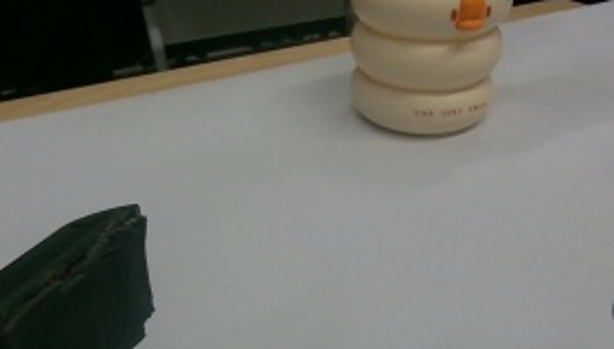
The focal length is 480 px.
(1) How far does the surface at <18, 53> lie from the point of view of this shot? Answer in metres.
Solution: Close to 1.637m.
(2) What's the camera depth reading for the surface at <422, 84>? Answer in metres.
Solution: About 0.298m from the camera.
(3) Can you estimate how far the holder at <430, 44> is from the surface at <277, 222>? Answer in metres.
Solution: Somewhere around 0.141m.
(4) Which is the more distant of the holder at <430, 44> and the surface at <540, 84>?
Solution: The more distant is the surface at <540, 84>.
(5) Tell me how far into the scene the surface at <277, 222> sits, measured from the camera. Answer in metres.
Solution: Looks like 0.253m.
(6) Estimate the distance that separates the surface at <119, 71> and the surface at <422, 84>. Answer in metres.
Solution: About 1.598m apart.
